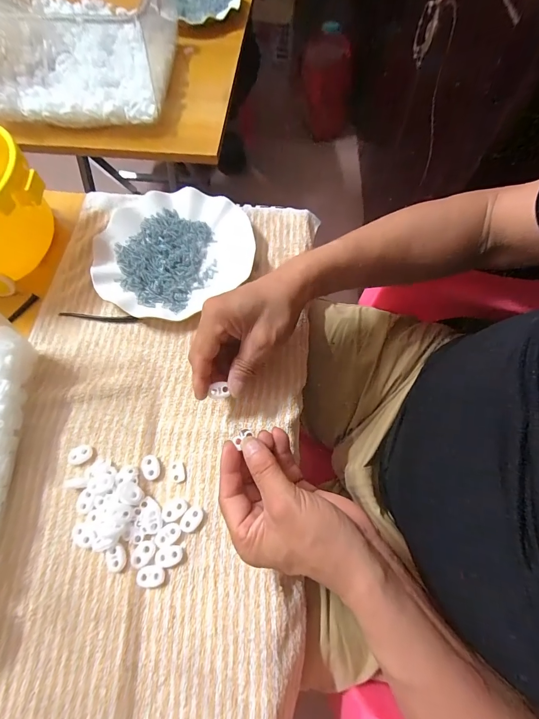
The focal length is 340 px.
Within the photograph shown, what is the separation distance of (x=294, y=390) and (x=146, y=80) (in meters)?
0.52

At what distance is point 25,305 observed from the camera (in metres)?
0.39

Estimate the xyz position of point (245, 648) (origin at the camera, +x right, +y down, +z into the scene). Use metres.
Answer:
(-0.019, 0.227, 0.268)

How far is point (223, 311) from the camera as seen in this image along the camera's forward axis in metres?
0.28

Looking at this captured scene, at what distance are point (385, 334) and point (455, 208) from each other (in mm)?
147

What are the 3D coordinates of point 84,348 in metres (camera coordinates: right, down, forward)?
(-0.203, -0.012, 0.373)

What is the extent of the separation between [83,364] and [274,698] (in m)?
0.34

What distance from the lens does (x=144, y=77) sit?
517 mm

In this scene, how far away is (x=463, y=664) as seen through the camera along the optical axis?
0.23 metres

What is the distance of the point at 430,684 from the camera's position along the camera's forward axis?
213 mm

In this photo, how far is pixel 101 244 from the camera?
399 millimetres

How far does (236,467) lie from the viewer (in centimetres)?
27.6

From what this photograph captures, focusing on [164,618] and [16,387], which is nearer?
[164,618]

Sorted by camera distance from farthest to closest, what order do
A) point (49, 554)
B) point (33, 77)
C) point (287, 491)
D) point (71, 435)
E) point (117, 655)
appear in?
point (33, 77) → point (71, 435) → point (49, 554) → point (117, 655) → point (287, 491)

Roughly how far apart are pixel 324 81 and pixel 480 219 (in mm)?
1010

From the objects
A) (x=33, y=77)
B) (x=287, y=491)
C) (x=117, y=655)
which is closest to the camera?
(x=287, y=491)

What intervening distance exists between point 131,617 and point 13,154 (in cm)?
44.7

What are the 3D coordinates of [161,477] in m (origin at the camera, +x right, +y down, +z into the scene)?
(-0.101, 0.110, 0.317)

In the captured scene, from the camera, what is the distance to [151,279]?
38.6 centimetres

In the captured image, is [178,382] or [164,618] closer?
[164,618]

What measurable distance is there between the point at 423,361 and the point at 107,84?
0.61m

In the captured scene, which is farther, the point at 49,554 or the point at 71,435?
the point at 71,435

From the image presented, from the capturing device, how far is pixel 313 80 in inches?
39.74
